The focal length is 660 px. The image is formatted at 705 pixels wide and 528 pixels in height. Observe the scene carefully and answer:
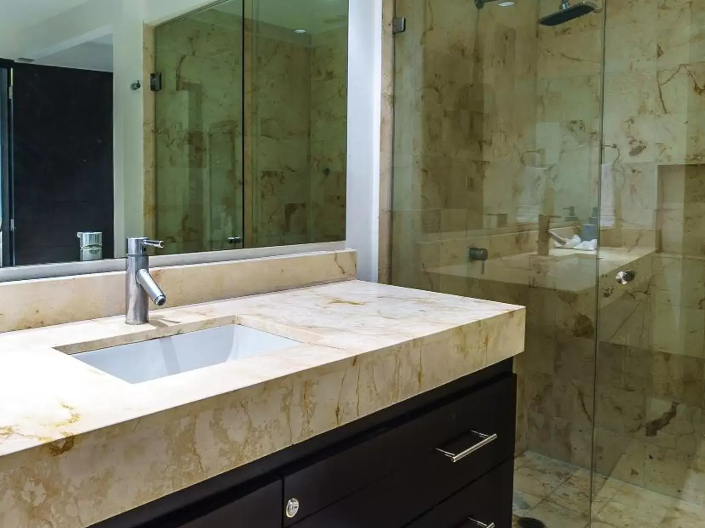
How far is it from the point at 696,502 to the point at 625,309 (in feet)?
2.47

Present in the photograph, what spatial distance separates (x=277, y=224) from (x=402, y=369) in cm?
87

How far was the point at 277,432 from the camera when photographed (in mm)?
977

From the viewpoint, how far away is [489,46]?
7.98ft

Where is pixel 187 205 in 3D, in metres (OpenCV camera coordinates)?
(-0.42, -0.15, 1.66)

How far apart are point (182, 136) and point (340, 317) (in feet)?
1.95

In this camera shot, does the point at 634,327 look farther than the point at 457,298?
Yes

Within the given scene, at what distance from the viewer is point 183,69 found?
1623mm

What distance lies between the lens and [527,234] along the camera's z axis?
242 cm

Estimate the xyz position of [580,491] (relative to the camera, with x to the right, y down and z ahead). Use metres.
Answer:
(0.82, 0.82, 2.38)

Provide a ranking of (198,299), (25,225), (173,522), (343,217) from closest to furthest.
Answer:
(173,522), (25,225), (198,299), (343,217)

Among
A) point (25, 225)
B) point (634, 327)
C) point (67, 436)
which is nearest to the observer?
point (67, 436)

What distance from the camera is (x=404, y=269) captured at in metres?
2.34

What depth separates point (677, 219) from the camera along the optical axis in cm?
259

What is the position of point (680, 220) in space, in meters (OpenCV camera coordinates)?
(1.26, -0.16, 2.59)

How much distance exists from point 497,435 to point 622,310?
130cm

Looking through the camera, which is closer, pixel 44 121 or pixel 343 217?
pixel 44 121

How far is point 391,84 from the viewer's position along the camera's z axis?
2292 millimetres

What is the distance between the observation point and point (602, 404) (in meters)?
2.61

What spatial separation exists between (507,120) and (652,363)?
43.9 inches

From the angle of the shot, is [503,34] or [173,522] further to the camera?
[503,34]

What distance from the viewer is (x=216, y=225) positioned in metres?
1.75

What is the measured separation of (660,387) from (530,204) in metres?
0.92
